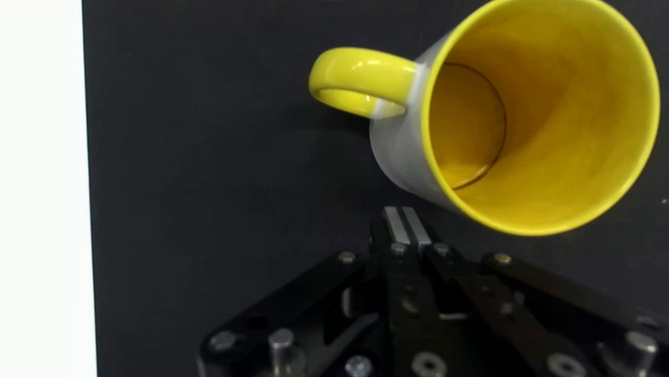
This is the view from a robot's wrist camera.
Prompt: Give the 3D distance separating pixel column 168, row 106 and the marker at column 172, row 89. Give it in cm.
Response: This image doesn't seem to have a marker in it.

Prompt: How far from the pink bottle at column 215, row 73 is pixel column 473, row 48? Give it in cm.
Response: No pink bottle in view, so I can't say.

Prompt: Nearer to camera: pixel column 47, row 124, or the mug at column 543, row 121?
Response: The mug at column 543, row 121.

